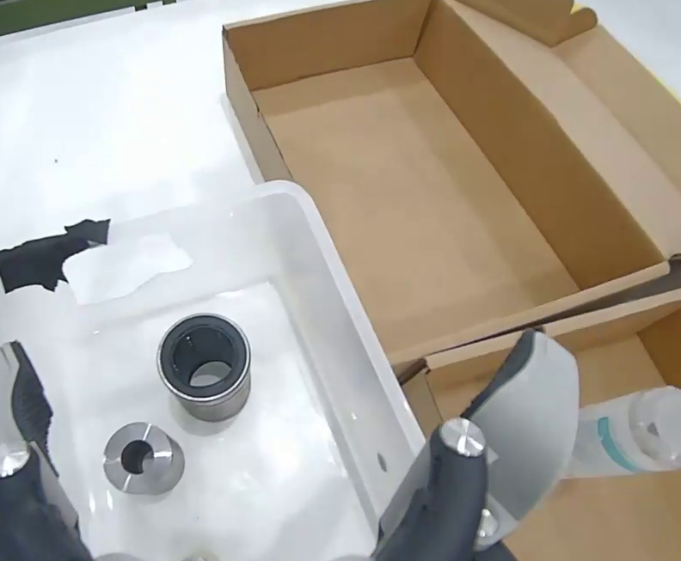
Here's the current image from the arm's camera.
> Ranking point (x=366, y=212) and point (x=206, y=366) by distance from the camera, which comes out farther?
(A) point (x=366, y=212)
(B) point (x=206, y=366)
A
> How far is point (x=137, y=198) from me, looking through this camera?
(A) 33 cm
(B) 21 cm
A
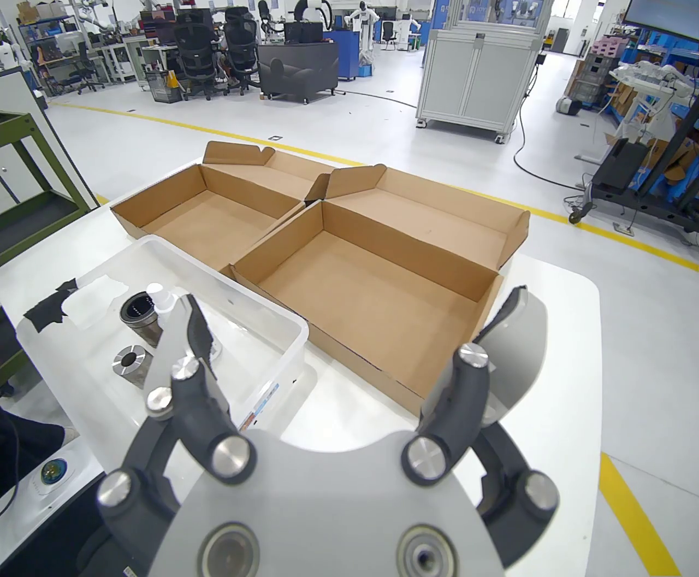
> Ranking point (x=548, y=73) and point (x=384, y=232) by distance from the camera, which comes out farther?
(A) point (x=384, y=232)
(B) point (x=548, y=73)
B
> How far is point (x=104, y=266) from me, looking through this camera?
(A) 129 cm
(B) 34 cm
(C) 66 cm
B
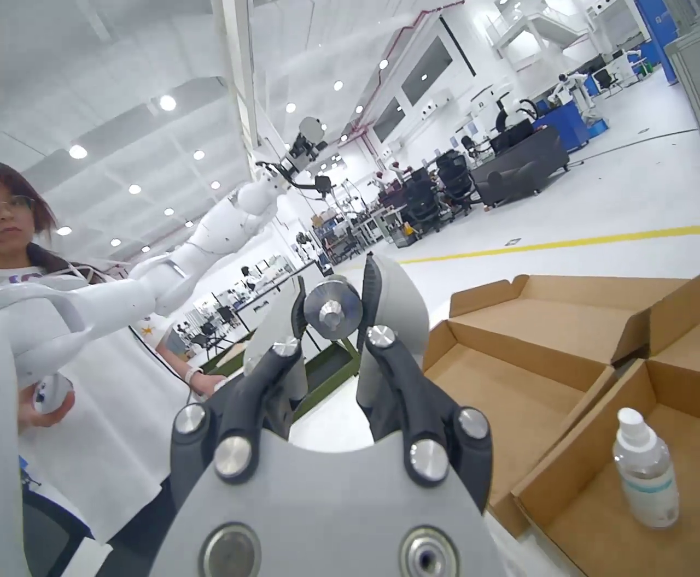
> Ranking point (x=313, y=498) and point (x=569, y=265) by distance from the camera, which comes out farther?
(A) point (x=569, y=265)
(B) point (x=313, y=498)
A
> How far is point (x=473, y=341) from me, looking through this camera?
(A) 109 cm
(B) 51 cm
B
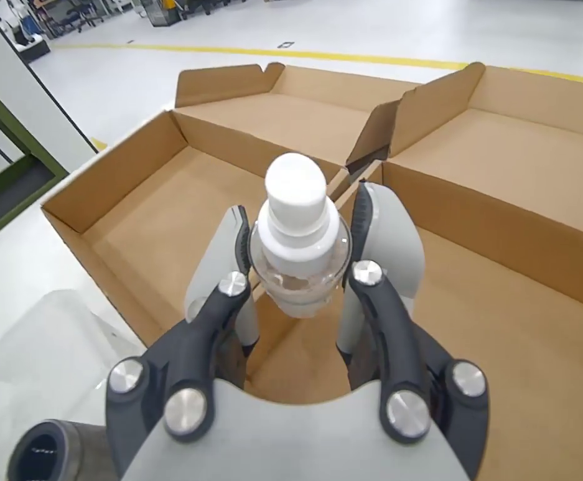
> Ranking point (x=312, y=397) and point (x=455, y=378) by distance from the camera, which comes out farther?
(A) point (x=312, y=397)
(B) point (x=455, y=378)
A
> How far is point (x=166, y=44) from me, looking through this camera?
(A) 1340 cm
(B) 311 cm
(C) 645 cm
B
